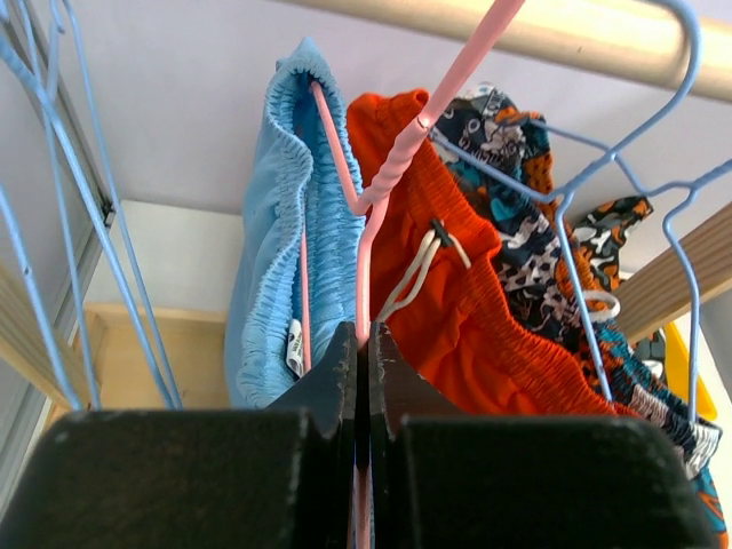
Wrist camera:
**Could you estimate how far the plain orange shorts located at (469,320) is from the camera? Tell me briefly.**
34 centimetres, roughly.

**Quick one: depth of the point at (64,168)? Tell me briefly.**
59 centimetres, roughly.

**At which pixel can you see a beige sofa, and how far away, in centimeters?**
I don't see a beige sofa.

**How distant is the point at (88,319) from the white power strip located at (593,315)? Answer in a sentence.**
I can't tell, because I don't see any white power strip.

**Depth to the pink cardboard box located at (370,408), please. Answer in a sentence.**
I don't see the pink cardboard box anywhere in the frame.

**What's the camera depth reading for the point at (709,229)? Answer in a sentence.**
I'd say 32 centimetres.

